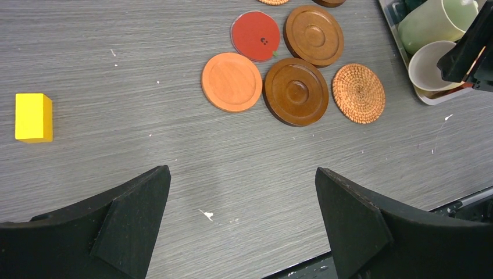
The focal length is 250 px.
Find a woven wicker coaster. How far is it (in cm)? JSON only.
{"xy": [358, 92], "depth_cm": 42.8}
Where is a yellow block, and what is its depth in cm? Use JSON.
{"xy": [33, 103], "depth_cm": 26.8}
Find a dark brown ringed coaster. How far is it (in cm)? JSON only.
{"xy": [296, 89], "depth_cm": 39.2}
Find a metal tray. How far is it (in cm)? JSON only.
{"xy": [433, 99], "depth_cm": 47.3}
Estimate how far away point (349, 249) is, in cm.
10.1
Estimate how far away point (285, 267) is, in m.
0.345
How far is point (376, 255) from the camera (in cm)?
8.0
